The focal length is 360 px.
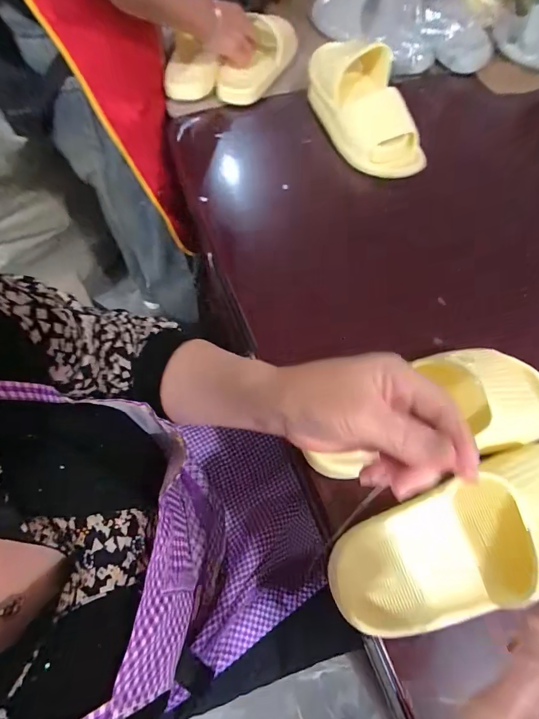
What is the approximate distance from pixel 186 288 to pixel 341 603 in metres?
0.77

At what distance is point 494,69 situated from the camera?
64.7 centimetres

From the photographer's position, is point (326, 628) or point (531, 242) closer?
point (326, 628)

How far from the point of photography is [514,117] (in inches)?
28.13

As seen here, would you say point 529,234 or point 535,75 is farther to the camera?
point 529,234

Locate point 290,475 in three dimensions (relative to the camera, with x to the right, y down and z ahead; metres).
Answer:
(0.036, 0.199, 0.613)

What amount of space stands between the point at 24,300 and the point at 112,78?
1.633ft

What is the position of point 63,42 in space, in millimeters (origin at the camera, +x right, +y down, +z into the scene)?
(-281, -432, 503)

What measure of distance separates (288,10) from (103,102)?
46.3cm

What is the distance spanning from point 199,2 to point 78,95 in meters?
0.24

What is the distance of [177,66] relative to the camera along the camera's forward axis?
629mm

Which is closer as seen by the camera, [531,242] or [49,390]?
[49,390]

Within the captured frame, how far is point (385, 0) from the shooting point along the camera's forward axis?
2.203 ft

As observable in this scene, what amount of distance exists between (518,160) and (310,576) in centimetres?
92.8

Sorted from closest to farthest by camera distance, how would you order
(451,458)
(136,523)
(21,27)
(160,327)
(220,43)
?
(451,458)
(136,523)
(160,327)
(21,27)
(220,43)

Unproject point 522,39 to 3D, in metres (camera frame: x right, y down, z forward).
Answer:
(0.475, -0.600, 0.671)

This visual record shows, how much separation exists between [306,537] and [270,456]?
139mm

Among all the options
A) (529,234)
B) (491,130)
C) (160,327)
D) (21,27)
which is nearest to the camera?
(160,327)

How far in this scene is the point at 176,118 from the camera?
61.1cm

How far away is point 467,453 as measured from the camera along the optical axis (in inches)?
7.53

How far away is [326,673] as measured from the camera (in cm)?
89.9

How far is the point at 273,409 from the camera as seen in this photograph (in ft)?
0.76

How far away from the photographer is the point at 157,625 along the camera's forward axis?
23.9 cm
